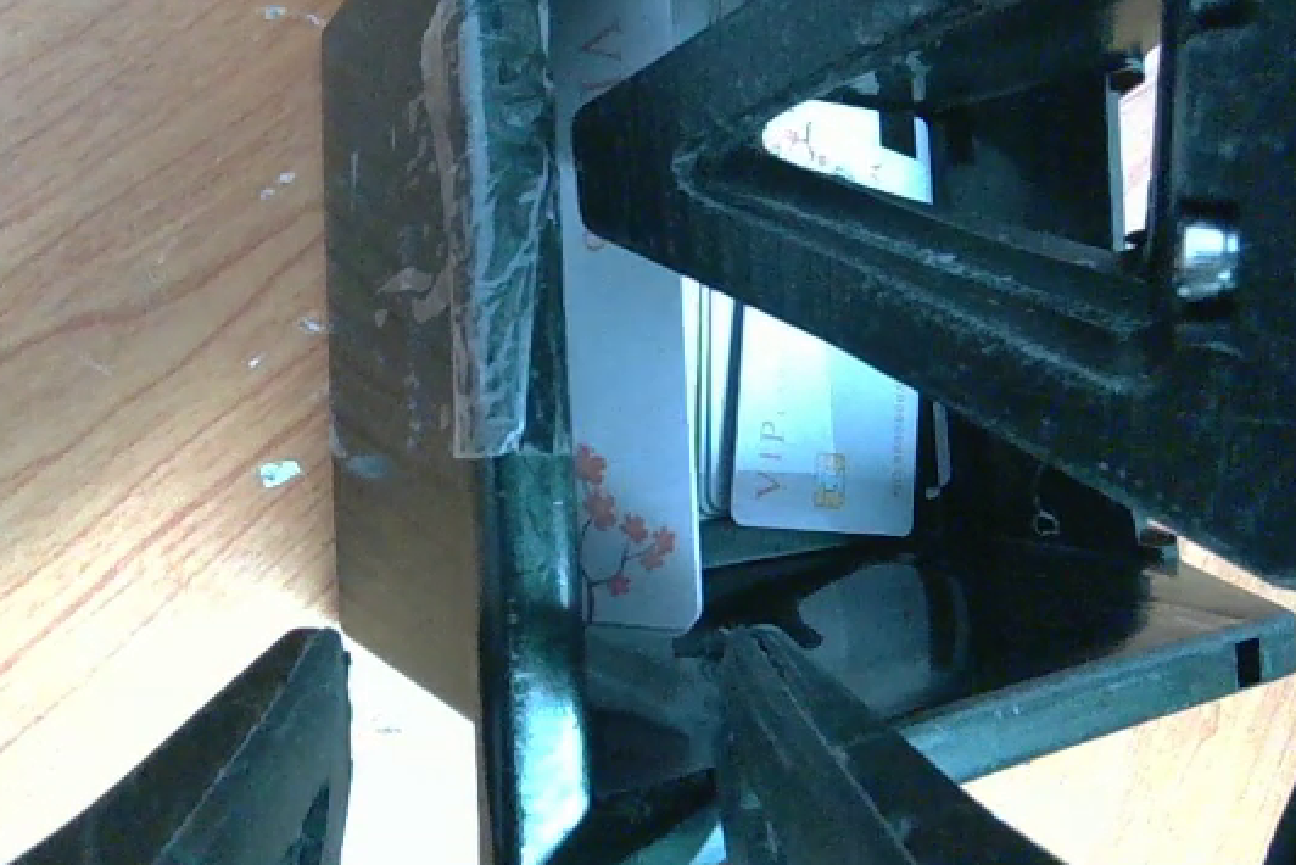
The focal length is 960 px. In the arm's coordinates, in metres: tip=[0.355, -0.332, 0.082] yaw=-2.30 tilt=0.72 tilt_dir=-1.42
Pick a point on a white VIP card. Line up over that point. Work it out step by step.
White VIP card: at (629, 359)
Going straight down, the gripper lands at: (529, 688)
Gap right in the image ≈ 0.042 m
Gap up in the image ≈ 0.037 m
Image right, in the arm's axes = (cos(yaw), sin(yaw)) = (cos(-2.30), sin(-2.30)) = (-0.666, -0.746)
Image up, in the arm's axes = (-sin(yaw), cos(yaw)) = (0.746, -0.666)
Move = gap right * image right + gap up * image up = 0.042 * (-0.666, -0.746) + 0.037 * (0.746, -0.666) = (0.000, -0.056) m
New position = tip + move = (0.355, -0.332) + (0.000, -0.056) = (0.355, -0.388) m
Length of the move = sqrt(0.000^2 + (-0.056)^2) = 0.056 m
Lined up before the move (within 0.02 m)? 0.056 >= 0.02, so no
